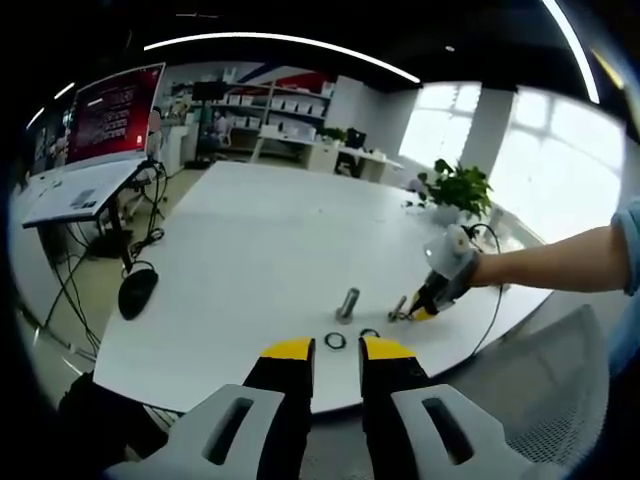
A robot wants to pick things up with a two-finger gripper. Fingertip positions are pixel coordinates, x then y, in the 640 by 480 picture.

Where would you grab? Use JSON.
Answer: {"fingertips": [[338, 299], [360, 308]]}

